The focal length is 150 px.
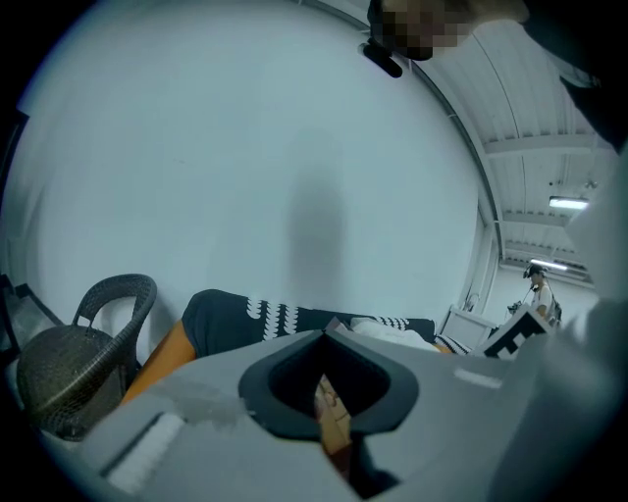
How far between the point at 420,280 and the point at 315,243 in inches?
29.52

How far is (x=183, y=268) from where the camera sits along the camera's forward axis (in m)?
0.367

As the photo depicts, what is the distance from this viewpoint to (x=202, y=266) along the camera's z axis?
39.3 centimetres

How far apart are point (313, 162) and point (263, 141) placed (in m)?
0.194

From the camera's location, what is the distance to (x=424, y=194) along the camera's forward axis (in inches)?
31.31

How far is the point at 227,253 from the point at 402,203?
0.823 meters

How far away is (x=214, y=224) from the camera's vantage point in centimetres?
39.8

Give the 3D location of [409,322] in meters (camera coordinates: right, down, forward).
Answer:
(0.521, 0.405, 0.790)

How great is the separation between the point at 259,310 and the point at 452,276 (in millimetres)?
1528

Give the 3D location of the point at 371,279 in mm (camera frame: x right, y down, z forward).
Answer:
(222, 114, 671)

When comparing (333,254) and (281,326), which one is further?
(333,254)

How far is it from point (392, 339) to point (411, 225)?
1.959ft

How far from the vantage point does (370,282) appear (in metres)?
0.671

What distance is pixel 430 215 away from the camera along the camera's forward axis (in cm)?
83.6

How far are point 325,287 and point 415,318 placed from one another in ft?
2.505

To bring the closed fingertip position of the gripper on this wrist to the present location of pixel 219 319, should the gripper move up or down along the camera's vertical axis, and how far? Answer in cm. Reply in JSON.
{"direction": "down", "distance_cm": 12.9}

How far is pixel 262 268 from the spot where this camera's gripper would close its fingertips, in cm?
41.9

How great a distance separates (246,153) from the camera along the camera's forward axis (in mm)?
409

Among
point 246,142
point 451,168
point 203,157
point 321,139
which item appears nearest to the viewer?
point 203,157

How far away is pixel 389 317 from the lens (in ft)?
2.489

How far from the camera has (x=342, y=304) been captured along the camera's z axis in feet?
2.027

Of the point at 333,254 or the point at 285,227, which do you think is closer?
the point at 285,227

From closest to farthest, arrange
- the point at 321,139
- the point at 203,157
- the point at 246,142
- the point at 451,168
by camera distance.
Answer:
the point at 203,157, the point at 246,142, the point at 321,139, the point at 451,168

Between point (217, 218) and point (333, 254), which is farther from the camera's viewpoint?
point (333, 254)

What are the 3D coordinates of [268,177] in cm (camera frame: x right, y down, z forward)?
(-18.4, -25.9, 44.9)

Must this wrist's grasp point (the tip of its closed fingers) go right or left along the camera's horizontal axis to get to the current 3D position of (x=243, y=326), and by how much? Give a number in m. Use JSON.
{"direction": "left", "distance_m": 0.243}

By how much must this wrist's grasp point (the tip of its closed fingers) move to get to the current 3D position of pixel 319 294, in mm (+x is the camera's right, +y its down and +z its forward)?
(-24, 99, 458)
